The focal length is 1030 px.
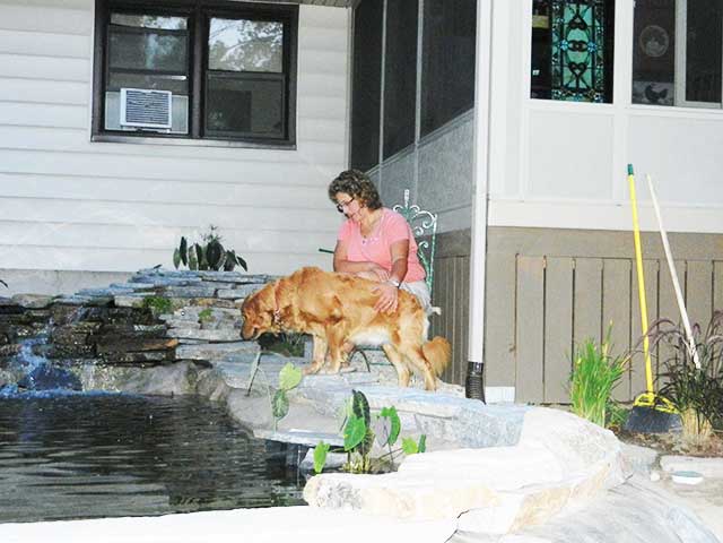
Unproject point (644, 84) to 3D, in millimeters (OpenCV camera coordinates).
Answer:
(1705, -1127, 6203)

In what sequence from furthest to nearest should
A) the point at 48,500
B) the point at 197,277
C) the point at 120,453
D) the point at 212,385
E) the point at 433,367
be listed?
1. the point at 197,277
2. the point at 212,385
3. the point at 433,367
4. the point at 120,453
5. the point at 48,500

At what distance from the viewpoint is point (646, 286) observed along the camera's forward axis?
236 inches

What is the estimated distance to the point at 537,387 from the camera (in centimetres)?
582

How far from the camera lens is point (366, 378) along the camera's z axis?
560cm

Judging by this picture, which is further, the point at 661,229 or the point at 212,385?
the point at 212,385

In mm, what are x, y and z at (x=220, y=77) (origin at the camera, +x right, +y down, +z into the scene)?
(-1323, -1822, 9680)

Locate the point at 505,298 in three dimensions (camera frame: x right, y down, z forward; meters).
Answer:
(0.81, 0.15, 5.78)

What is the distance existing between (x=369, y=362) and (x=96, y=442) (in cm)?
225

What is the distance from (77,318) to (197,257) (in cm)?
162

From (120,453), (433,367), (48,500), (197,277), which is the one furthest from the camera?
(197,277)

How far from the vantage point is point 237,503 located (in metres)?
3.30

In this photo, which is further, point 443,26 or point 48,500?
point 443,26

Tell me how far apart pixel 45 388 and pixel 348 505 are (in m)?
5.12

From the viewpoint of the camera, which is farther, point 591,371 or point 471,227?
point 471,227

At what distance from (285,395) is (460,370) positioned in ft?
5.94

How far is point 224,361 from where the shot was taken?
21.7ft

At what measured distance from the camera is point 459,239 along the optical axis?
20.4 ft

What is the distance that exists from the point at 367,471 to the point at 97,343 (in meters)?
4.25

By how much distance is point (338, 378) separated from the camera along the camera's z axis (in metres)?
5.29

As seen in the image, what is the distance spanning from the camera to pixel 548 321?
19.1 ft

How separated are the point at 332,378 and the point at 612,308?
1750mm

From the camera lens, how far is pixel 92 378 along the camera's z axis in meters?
7.24
